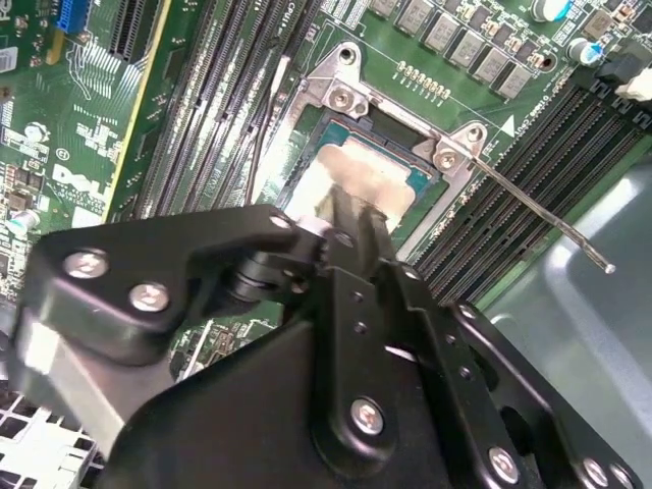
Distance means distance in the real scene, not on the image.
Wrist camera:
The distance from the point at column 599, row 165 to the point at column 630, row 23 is 4.9 cm.
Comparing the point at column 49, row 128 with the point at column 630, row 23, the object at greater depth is the point at column 49, row 128.
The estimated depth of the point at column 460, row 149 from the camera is 15.2 cm.
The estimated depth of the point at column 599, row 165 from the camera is 15.5 cm.
